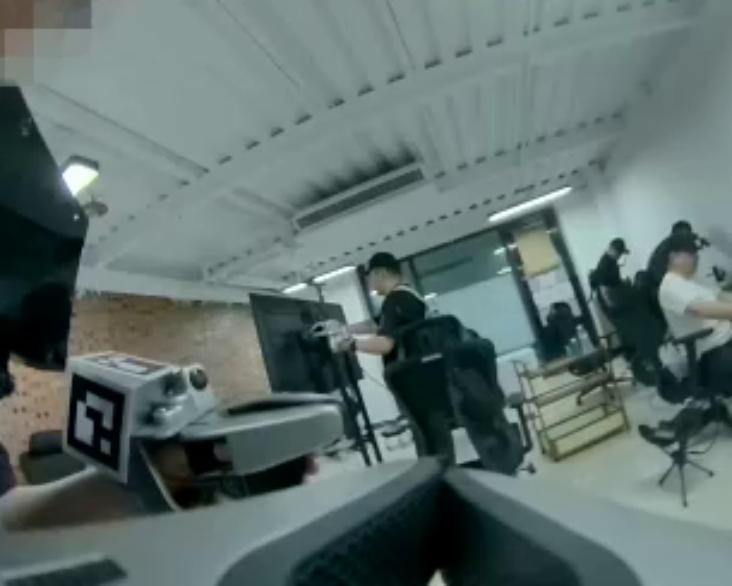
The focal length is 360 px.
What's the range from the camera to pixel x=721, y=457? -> 130.2 centimetres
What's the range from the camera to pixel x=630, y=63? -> 240.4 centimetres
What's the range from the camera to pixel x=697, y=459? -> 141.9 centimetres
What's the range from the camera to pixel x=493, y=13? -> 186.4 centimetres
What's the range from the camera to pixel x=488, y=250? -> 459.9 centimetres
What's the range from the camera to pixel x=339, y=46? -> 201.4 centimetres
